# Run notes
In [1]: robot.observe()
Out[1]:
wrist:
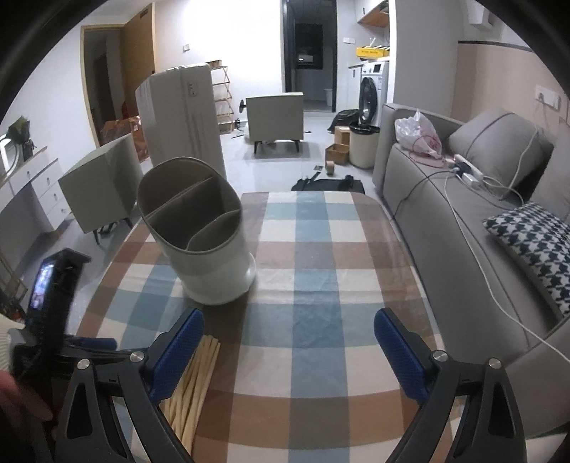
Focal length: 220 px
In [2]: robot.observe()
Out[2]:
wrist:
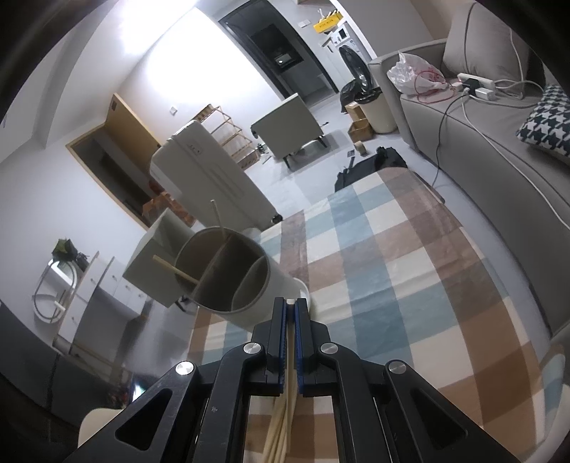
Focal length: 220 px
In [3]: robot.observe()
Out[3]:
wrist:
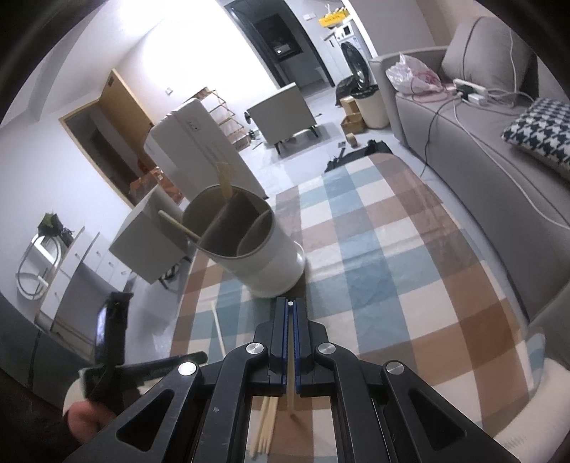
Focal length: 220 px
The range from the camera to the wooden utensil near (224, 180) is thirty centimetres.
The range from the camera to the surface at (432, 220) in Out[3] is twenty-nine centimetres.
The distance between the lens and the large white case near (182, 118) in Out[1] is seventy-one centimetres.
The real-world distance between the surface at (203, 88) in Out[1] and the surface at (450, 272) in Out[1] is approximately one hundred ten centimetres.
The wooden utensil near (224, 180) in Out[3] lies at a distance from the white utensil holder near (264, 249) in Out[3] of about twelve centimetres.
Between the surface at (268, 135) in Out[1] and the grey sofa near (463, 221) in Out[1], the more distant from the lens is the surface at (268, 135) in Out[1].
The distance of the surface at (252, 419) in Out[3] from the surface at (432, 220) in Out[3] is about thirty-nine centimetres.
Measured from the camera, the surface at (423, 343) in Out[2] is nineteen centimetres away.
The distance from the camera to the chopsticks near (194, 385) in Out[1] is twenty centimetres.
